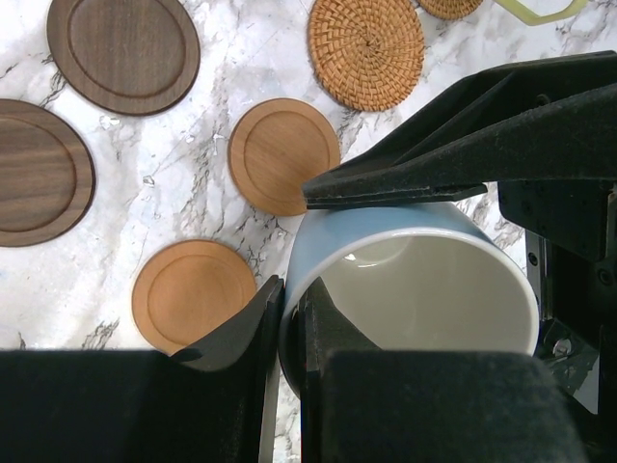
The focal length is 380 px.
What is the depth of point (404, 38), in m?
0.32
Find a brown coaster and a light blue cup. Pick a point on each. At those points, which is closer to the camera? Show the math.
Brown coaster: pixel (127, 53), depth ~ 24.4 cm
Light blue cup: pixel (412, 274), depth ~ 18.4 cm
Depths: 18.4 < 24.4
Answer: light blue cup
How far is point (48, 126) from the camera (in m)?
0.23
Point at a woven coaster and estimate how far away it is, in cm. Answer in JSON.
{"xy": [364, 42], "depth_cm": 30.6}
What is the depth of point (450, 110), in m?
0.14
